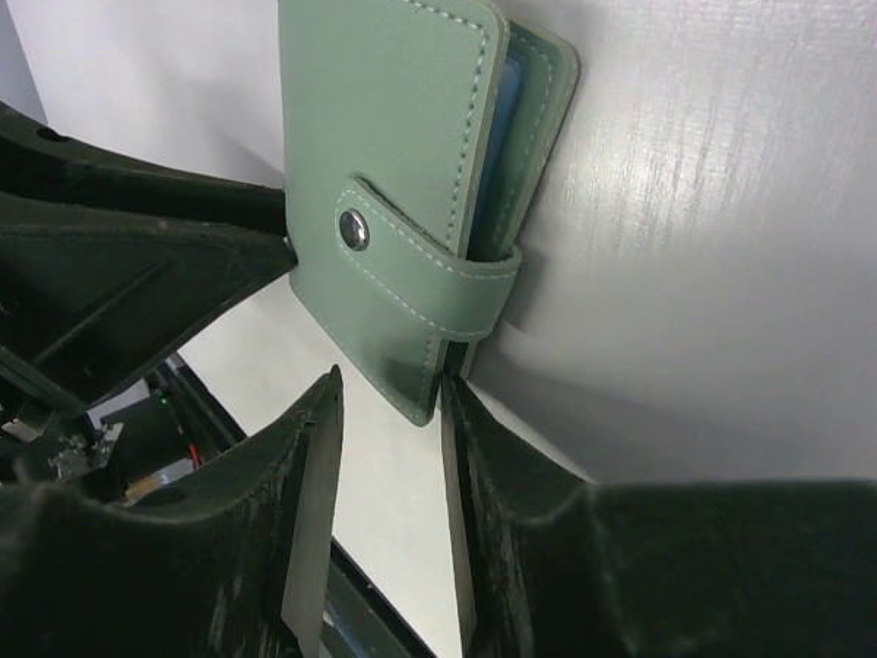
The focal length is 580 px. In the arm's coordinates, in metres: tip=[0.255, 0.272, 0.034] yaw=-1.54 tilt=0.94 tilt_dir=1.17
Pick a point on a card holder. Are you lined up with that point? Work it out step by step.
Card holder: pixel (392, 54)
Spot straight below the gripper: (393, 385)
Error right in the image: about 0.005 m
Error up in the image: about 0.079 m
Image right, in the arm's axes = (cos(yaw), sin(yaw)) = (cos(-1.54), sin(-1.54)) = (0.031, -1.000)
Image up, in the arm's axes = (-sin(yaw), cos(yaw)) = (1.000, 0.031)
Move = error right * image right + error up * image up = 0.005 * (0.031, -1.000) + 0.079 * (1.000, 0.031) = (0.079, -0.003) m
New position = tip + move = (0.255, 0.272) + (0.079, -0.003) = (0.334, 0.269) m
Length of the move = sqrt(0.079^2 + (-0.003)^2) = 0.079 m
Lined up (within 0.02 m)? 0.079 >= 0.02, so no
